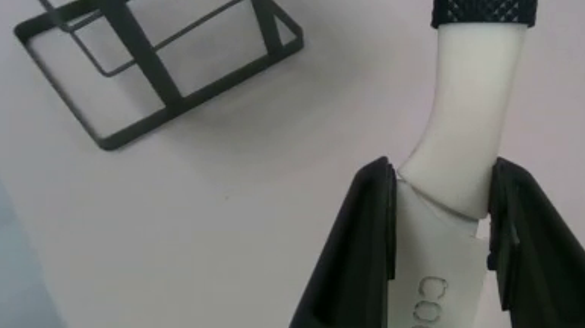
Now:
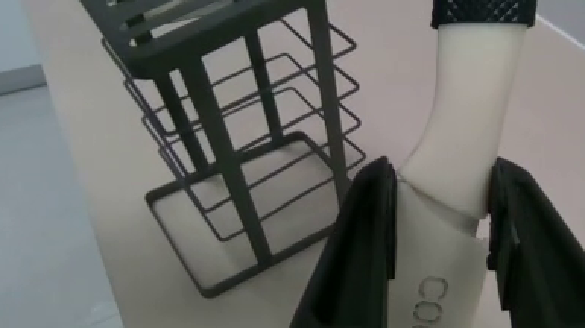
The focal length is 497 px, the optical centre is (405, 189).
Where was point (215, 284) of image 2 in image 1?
[114, 133]
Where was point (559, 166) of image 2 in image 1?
out of view
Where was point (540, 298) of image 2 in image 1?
on the gripper
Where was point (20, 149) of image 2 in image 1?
out of view
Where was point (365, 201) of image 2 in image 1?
on the gripper
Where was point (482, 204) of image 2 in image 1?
on the gripper
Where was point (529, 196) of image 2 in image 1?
on the gripper
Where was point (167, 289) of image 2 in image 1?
[56, 142]
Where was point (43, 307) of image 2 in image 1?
out of view
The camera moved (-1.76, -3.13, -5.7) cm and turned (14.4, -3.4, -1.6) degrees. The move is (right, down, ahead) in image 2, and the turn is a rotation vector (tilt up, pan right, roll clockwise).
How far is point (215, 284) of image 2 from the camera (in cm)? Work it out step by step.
Same point in image 1: (114, 133)
Lens distortion: small
Without the rotation = (114, 133) rotated by (-14.4, 3.4, 1.6) degrees = (152, 251)
Shift in x = 152 - 215 = -63 px
Pixels from centre = 152 - 405 = -253 px
Depth = (focal length * move right - pixels from centre * move ahead) / shift = (497 * (-1.76) - (-253) * (-5.7)) / (-63) = (-874.72 - 1442.1) / (-63) = -2316.82 / (-63) = 36.8 cm
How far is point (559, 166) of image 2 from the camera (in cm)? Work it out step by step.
Same point in image 1: out of view, so can't triangulate
Estimated depth: about 45.8 cm
